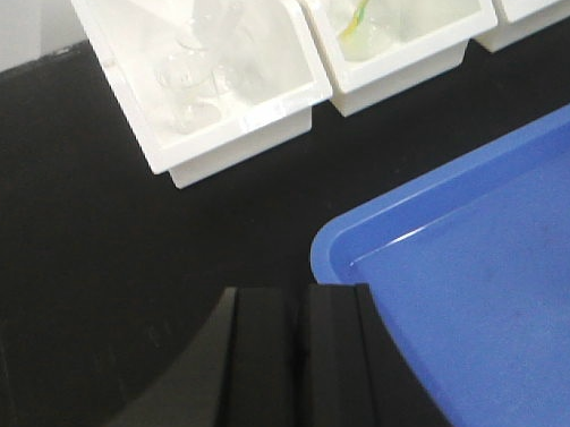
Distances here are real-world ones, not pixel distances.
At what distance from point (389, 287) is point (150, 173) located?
0.229m

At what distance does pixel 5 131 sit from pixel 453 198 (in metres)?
0.423

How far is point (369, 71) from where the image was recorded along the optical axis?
0.437 meters

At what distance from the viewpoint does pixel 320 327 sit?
96mm

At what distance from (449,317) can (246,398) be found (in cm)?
31.5

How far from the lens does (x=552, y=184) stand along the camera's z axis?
0.423m

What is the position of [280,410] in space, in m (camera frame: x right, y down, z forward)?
(-0.001, 0.028, 0.081)

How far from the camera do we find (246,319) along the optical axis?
0.102 m

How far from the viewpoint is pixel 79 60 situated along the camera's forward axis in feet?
1.967

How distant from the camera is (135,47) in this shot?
0.559 meters

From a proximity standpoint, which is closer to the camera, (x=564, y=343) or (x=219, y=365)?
(x=219, y=365)

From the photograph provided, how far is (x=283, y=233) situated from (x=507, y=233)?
0.538 ft

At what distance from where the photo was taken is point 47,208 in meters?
0.479

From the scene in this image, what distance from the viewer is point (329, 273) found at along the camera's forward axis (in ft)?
1.218

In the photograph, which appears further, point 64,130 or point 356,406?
point 64,130

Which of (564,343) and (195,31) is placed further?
(195,31)

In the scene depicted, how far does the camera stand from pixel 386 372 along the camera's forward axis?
87 millimetres

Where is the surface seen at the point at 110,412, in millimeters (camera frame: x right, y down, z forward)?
(-111, 127, 369)

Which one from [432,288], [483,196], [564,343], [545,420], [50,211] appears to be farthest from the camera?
[50,211]

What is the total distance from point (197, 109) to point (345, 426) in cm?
46.7

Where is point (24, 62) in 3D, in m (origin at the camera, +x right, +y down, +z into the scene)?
(-0.283, -0.164, 0.609)

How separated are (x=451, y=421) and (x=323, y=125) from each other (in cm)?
26.2

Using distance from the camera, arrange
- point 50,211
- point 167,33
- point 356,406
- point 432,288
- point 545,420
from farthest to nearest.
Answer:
point 167,33 > point 50,211 > point 432,288 > point 545,420 > point 356,406
